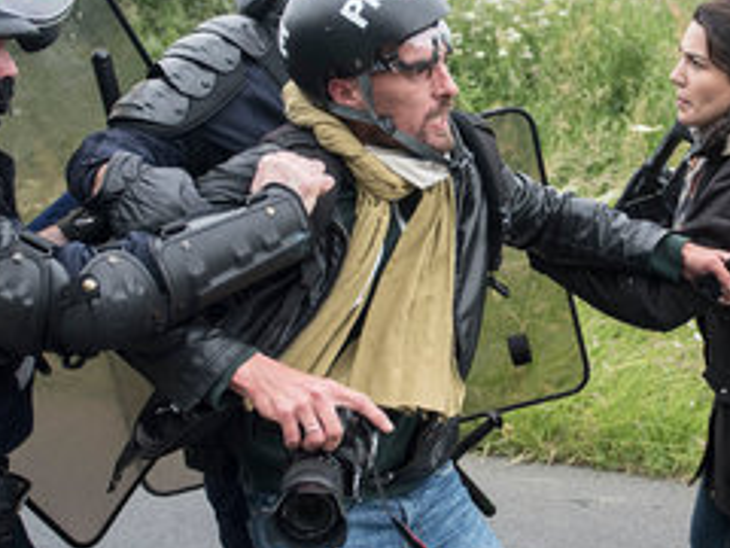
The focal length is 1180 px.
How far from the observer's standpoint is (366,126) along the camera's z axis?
206 cm

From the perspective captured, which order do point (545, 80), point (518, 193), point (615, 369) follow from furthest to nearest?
point (545, 80), point (615, 369), point (518, 193)

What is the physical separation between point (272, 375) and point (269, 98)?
82 cm

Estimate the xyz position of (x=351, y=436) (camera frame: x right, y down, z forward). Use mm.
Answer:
(-18, 268, 1968)

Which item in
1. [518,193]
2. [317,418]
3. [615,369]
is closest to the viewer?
[317,418]

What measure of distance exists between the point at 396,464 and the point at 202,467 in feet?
1.87

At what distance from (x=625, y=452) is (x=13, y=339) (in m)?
3.27

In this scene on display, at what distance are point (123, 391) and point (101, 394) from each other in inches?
1.8

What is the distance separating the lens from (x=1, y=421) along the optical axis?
2.27 m

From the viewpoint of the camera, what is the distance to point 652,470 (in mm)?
4570

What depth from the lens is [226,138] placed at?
2.50m

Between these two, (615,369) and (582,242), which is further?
(615,369)

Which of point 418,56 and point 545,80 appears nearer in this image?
point 418,56

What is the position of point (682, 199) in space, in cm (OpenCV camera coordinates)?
(68, -16, 246)

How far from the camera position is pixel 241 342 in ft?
6.50

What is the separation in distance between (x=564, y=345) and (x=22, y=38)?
141 cm

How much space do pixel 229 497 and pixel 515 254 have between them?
0.92 metres

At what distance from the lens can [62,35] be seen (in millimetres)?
2844

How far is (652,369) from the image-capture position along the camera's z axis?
16.7 ft

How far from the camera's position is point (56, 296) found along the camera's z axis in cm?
191

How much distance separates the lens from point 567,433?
4864mm

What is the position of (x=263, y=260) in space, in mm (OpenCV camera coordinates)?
(-154, -22, 1891)

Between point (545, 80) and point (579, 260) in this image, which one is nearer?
point (579, 260)
